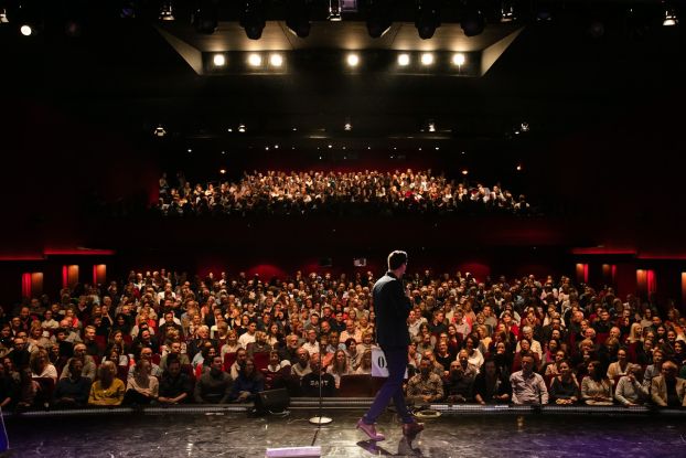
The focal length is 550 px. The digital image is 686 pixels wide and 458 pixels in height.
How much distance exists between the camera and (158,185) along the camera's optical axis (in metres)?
21.3

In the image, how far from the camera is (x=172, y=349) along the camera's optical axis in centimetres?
669

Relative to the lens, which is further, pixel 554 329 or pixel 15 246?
pixel 15 246

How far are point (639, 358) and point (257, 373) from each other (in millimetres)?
5119

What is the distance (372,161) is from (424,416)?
747 inches

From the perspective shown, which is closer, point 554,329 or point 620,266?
point 554,329

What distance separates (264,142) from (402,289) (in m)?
16.9

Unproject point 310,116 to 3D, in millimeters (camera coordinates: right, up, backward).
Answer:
(-986, 3410, -16750)

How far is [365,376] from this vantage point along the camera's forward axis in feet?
20.7

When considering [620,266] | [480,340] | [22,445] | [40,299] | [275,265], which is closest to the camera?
[22,445]

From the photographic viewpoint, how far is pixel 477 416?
4887mm

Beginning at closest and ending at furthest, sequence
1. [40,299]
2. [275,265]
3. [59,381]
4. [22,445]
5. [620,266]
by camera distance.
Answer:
[22,445] < [59,381] < [40,299] < [620,266] < [275,265]

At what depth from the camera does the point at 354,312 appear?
384 inches

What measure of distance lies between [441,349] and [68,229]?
452 inches

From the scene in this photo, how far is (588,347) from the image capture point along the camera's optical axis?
23.2 ft

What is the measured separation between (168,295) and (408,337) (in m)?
8.29

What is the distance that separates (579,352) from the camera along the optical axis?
7.18 m

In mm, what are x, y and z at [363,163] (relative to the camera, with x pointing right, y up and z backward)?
(860, 2741, -23281)

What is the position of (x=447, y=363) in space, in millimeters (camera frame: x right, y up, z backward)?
(1356, -1750, -7188)

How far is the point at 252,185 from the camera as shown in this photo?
19891 millimetres

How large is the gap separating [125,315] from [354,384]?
4.90m

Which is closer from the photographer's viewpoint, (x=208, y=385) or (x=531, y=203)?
(x=208, y=385)

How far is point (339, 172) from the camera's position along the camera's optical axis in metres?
22.8
